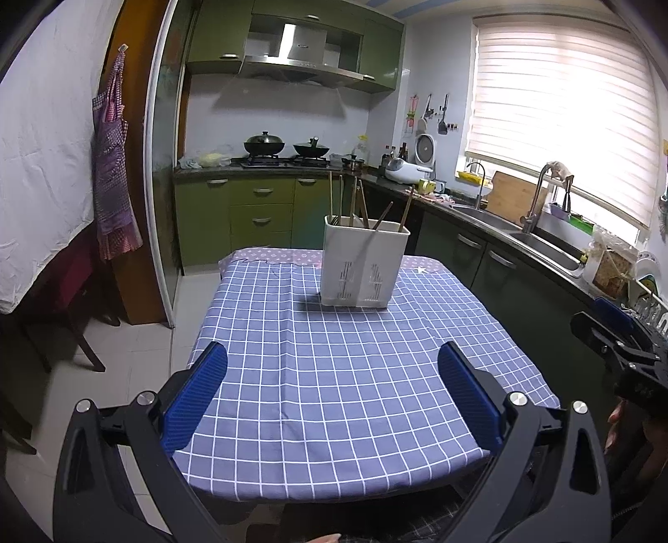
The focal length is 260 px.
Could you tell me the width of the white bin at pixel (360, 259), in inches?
Somewhere near 5 inches.
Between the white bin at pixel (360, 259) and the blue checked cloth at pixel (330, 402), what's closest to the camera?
The blue checked cloth.
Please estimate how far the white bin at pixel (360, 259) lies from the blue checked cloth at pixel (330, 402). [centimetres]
Close to 24 centimetres.
